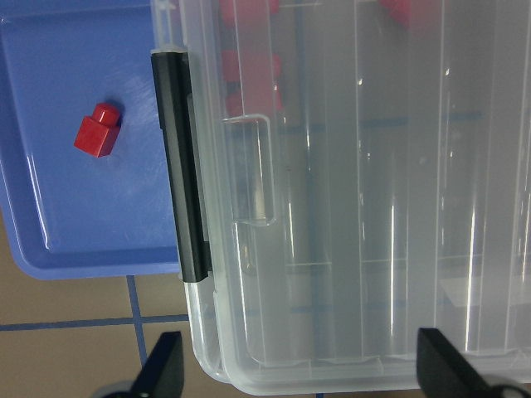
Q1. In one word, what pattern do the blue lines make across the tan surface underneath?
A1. Grid

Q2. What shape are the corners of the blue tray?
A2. Rounded

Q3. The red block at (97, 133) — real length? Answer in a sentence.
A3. Lengthwise, the red block at (97, 133) comes in at around 6.1 centimetres.

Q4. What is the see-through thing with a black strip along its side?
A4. A clear plastic container

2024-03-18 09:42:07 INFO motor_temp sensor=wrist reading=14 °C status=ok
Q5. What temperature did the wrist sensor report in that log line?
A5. 14 °C

